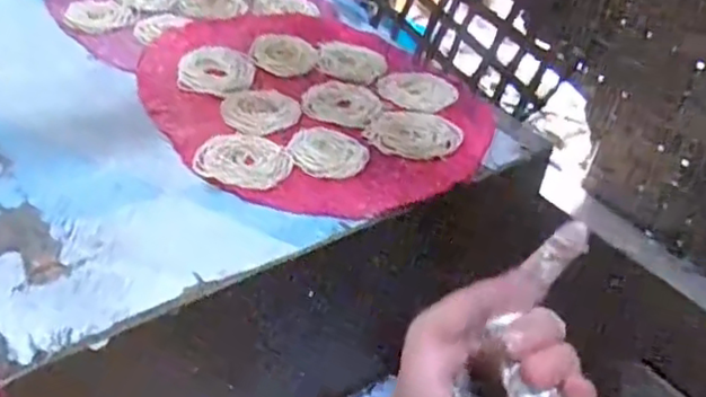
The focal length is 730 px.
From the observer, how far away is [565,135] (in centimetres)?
102.6

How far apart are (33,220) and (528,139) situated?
45.1cm

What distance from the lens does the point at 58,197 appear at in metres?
0.58

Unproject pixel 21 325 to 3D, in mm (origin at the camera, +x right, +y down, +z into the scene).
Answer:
(-216, 83, 478)

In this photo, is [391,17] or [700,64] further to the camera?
[391,17]

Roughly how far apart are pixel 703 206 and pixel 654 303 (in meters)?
0.17

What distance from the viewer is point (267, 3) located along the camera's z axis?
88.9 centimetres

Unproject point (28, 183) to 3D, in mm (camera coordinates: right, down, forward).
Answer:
(-261, -12, 589)

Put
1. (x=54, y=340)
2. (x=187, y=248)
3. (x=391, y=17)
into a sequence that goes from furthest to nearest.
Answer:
(x=391, y=17) → (x=187, y=248) → (x=54, y=340)

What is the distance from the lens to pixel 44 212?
0.56m

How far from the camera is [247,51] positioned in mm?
789

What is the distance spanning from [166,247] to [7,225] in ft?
0.40

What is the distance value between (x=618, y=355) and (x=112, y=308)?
488mm

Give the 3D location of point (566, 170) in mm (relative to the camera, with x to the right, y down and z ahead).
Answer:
(286, -37, 980)

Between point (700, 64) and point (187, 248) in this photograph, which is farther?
point (700, 64)

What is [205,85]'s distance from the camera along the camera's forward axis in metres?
0.73

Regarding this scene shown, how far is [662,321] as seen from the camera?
703mm

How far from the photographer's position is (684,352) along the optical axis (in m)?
0.70

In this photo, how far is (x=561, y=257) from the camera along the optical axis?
14.15 inches

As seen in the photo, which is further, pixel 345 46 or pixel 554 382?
pixel 345 46

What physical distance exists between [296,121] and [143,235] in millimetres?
206

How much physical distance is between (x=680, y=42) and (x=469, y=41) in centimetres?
25.8

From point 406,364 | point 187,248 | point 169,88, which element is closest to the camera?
point 406,364
